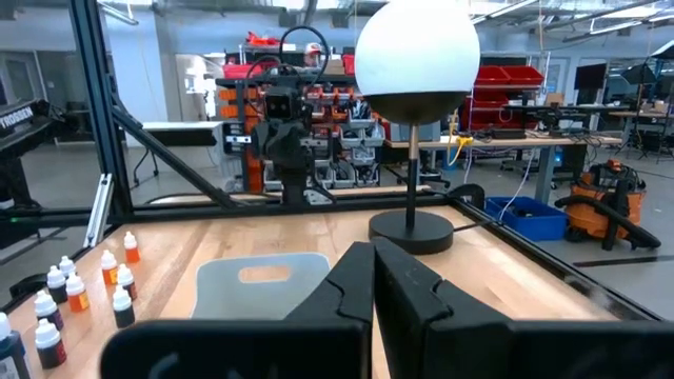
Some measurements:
### Is the separation between the spot at pixel 127,256 and the camera under 0.2 m?
Nope.

### Pick the nearer of the spot at pixel 214,40 and the spot at pixel 93,285. Reply in plain English.
The spot at pixel 93,285 is the nearer one.

### How far does the spot at pixel 552,65 lie from the point of view of this shot? Reply in plain English.
About 4.90 m from the camera.

### How much distance separates the camera from the spot at pixel 225,27? Reply in plain English.
I'd estimate 4.73 m.

### Would you say the spot at pixel 332,67 is behind the spot at pixel 442,116, depth-wise, from the camera's view?
Yep.

